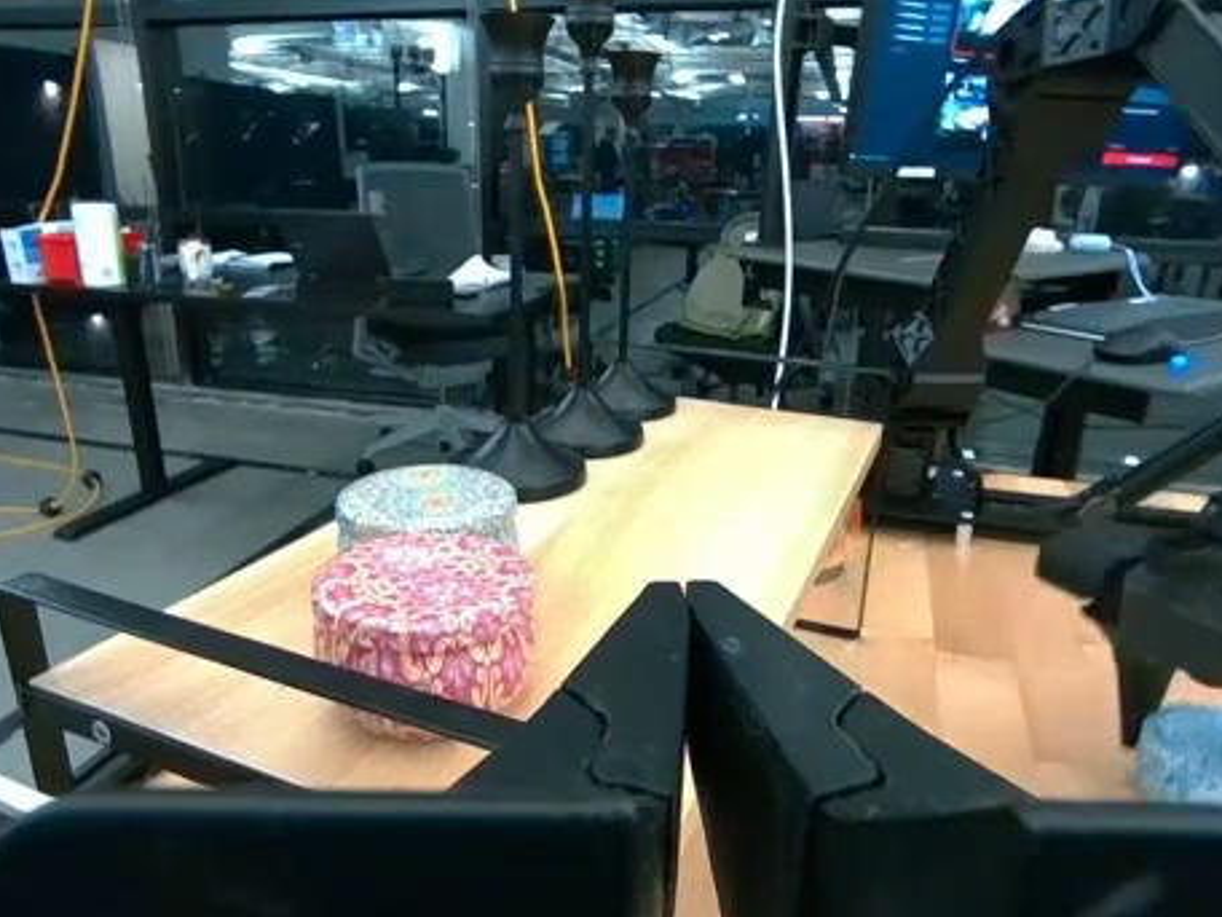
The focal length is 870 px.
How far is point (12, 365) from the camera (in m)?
4.020
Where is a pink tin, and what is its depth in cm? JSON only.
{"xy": [419, 596], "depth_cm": 23.3}
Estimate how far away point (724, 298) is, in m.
2.243
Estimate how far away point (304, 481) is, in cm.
301.8
